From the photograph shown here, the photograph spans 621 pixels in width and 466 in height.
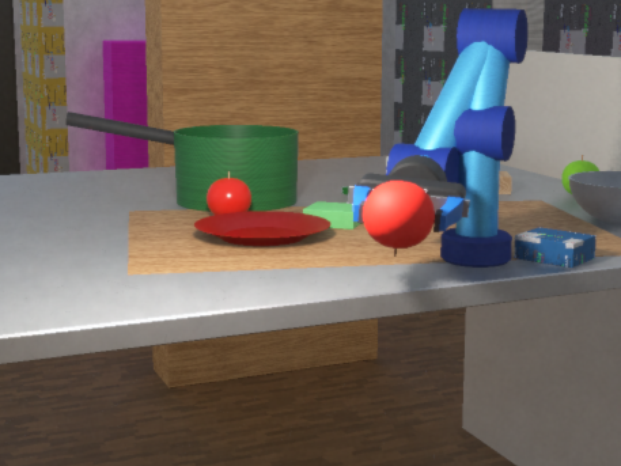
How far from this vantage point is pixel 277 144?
166.6 cm

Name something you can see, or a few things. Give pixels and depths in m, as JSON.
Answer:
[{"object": "plate", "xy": [262, 227], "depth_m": 1.531}, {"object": "box", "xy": [555, 247], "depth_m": 1.321}, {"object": "pot", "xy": [220, 158], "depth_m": 1.645}]

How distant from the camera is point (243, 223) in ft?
5.044

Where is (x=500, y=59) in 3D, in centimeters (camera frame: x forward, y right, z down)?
(130.9, 23.5, -21.5)

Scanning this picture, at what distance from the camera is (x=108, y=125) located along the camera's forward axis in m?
1.711

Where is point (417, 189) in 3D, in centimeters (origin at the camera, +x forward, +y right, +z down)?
(105.8, 10.6, -4.3)

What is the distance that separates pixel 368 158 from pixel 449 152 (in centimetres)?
99.5

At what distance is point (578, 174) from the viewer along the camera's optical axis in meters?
1.656

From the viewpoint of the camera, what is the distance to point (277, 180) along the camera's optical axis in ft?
5.510

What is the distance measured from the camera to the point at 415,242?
1.057 metres

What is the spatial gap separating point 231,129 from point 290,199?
0.196m

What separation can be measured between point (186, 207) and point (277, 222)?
214 millimetres

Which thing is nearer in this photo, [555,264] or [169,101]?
[555,264]

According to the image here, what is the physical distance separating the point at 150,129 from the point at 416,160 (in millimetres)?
642

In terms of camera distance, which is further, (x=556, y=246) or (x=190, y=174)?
(x=190, y=174)

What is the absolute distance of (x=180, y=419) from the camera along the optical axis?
2.613 metres

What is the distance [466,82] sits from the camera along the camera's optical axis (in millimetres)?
1304
